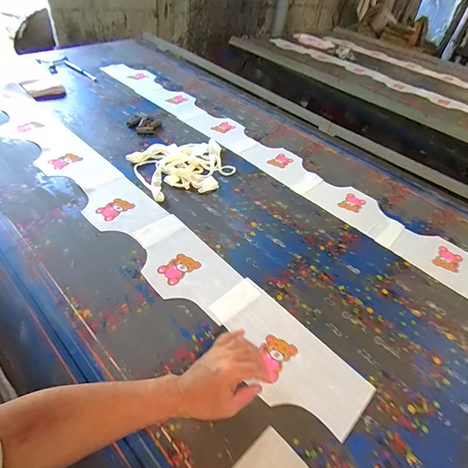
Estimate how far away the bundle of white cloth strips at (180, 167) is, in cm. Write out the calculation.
Opposite edges: (144, 185), (233, 166)
Actual size: about 28.2 cm
Size in pixels = sqrt((233 - 144)^2 + (185 - 166)^2) = 91 px
Focal length: about 320 px
Depth = focal length * actual size / size in pixels = 320 * 28.2 / 91 = 99.2 cm
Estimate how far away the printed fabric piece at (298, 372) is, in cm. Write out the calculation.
Opposite edges: (212, 303), (353, 427)
Actual size: about 35.7 cm
Size in pixels = sqrt((353 - 212)^2 + (427 - 303)^2) = 188 px
Depth = focal length * actual size / size in pixels = 320 * 35.7 / 188 = 60.8 cm
